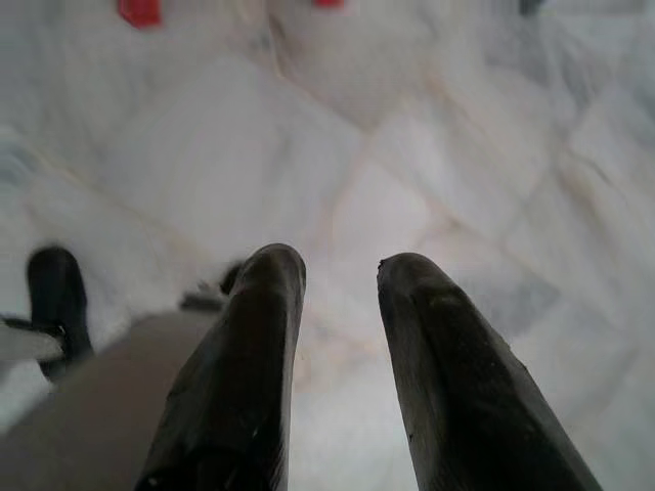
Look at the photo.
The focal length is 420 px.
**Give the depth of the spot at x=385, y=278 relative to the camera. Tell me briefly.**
It's about 9.7 cm away.

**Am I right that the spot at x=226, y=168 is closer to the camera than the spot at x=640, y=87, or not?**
Yes

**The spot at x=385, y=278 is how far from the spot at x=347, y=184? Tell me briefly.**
It's about 55.0 cm.

